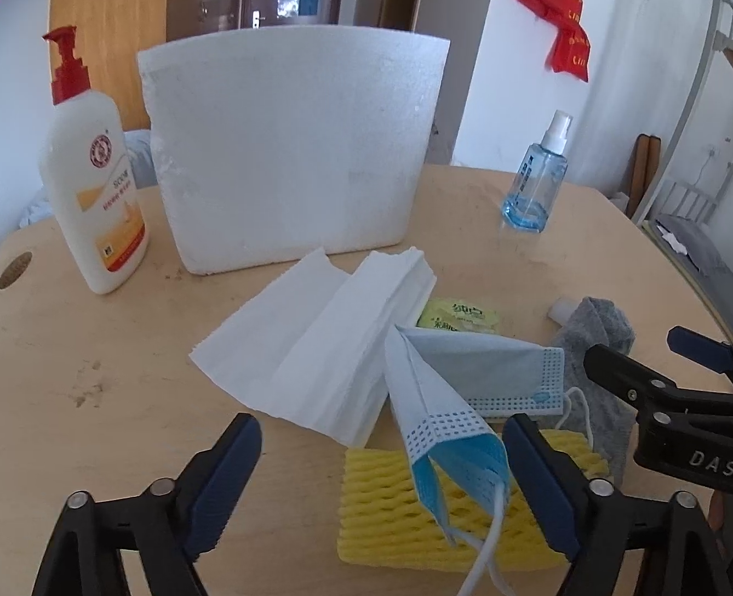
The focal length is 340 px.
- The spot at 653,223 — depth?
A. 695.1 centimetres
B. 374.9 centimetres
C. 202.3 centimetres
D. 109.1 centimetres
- D.
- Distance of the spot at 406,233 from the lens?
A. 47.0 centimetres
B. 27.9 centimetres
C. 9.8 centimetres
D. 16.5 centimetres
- B.
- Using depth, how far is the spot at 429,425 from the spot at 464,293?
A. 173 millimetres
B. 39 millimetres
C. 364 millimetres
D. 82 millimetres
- A.
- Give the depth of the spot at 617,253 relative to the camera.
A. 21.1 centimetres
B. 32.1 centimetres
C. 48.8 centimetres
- B.
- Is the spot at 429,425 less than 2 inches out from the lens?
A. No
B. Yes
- A.
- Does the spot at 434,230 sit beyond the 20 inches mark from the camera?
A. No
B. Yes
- A.
